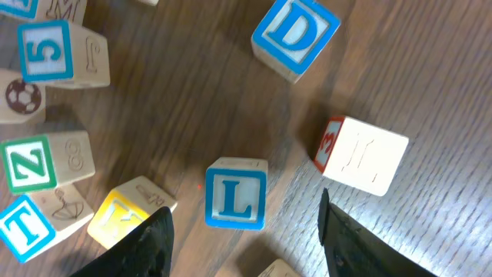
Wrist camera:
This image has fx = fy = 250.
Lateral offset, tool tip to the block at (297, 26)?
right: 0.024 m
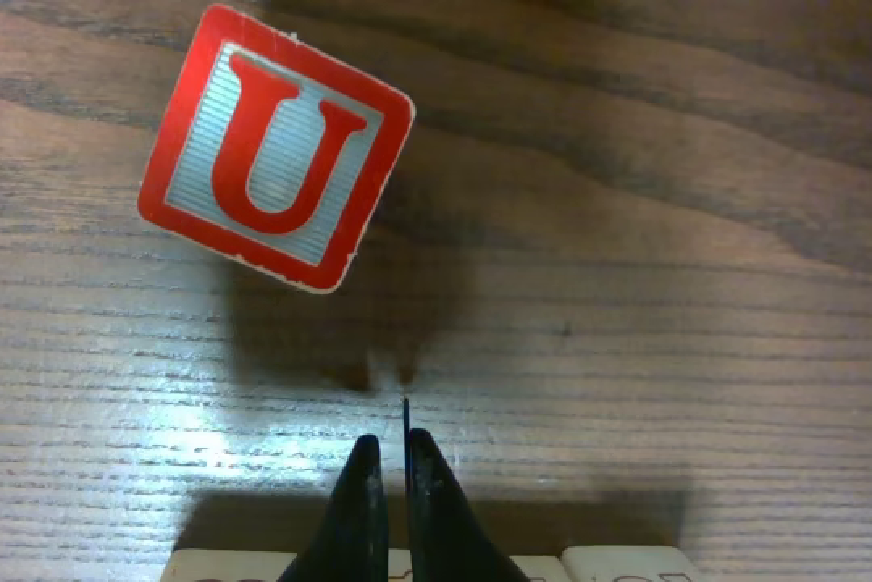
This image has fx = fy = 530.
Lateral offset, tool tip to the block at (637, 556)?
right: 0.060 m
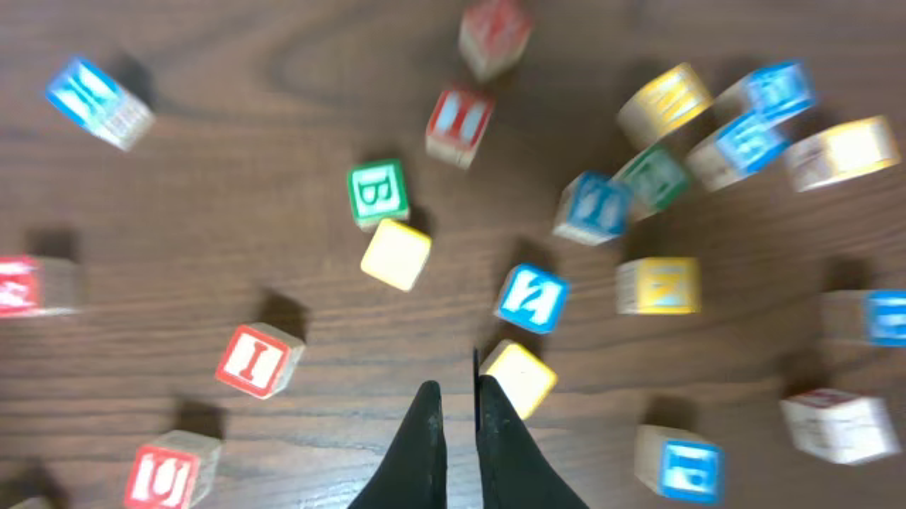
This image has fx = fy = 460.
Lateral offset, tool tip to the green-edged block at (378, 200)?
left: 0.040 m
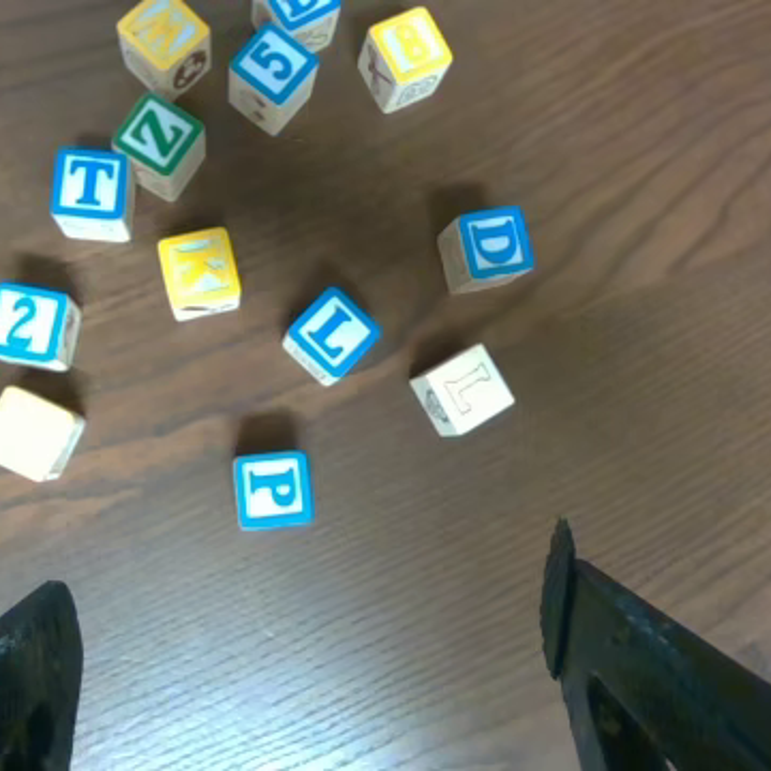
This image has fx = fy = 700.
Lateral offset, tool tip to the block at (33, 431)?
left: 0.109 m
